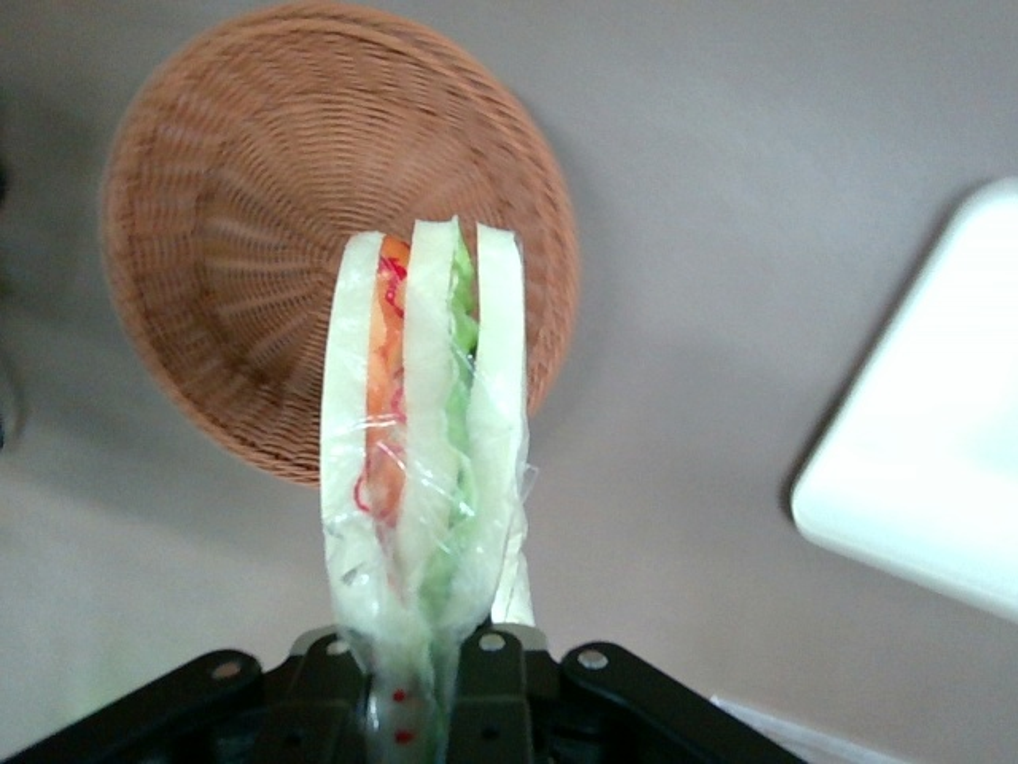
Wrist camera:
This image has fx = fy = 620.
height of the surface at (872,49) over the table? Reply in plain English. The surface at (872,49) is 0.0 centimetres above the table.
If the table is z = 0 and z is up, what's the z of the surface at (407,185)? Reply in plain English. Relative to the table, the height of the surface at (407,185) is 1.7 centimetres.
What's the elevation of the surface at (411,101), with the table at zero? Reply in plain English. Measured up from the table, the surface at (411,101) is at 2.0 centimetres.
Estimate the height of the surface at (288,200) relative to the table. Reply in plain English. The surface at (288,200) is 1.8 centimetres above the table.
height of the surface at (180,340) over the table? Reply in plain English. The surface at (180,340) is 3.9 centimetres above the table.
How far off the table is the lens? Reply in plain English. The lens's height over the table is 42.6 centimetres.
